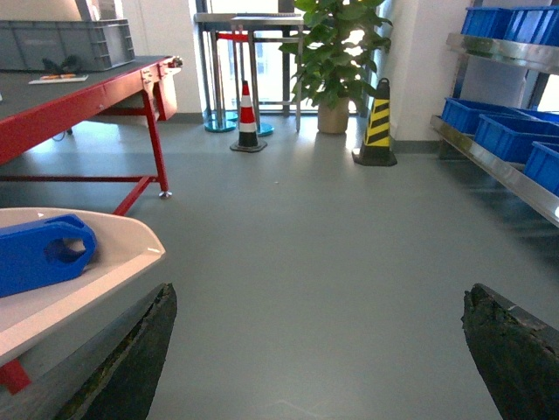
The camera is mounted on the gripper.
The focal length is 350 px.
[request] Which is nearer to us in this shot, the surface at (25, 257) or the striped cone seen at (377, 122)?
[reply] the surface at (25, 257)
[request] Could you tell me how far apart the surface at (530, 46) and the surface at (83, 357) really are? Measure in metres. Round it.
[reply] 2.07 m
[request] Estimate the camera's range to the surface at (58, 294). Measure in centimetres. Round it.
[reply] 26 cm
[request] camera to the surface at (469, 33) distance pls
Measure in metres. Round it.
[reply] 2.08 m
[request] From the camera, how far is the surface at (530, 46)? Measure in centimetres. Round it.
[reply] 157 cm
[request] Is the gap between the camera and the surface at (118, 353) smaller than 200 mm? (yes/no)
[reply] yes
